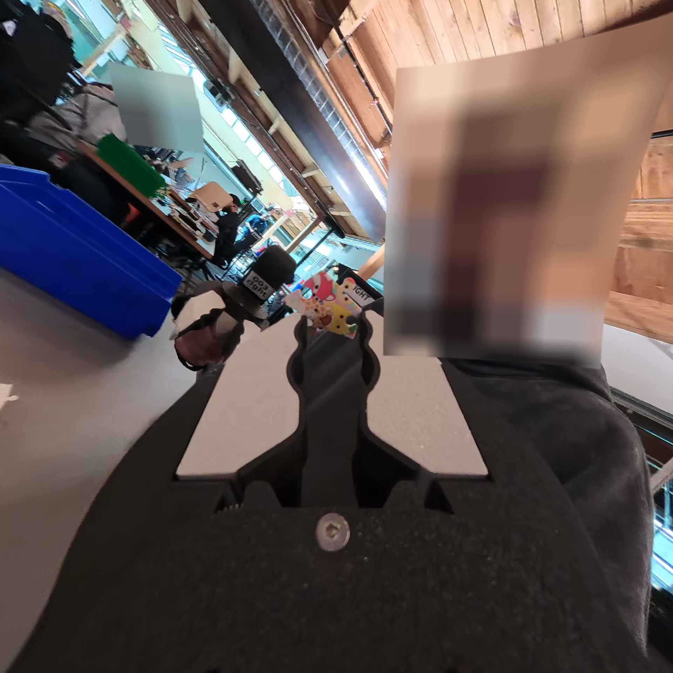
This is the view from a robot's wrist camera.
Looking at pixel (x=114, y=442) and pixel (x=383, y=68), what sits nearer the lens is pixel (x=114, y=442).
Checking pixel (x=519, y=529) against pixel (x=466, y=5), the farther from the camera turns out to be pixel (x=466, y=5).
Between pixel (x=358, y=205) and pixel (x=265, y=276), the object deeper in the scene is pixel (x=358, y=205).
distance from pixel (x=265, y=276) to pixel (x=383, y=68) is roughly 4.133 meters
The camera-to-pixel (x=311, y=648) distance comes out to 0.038 meters.
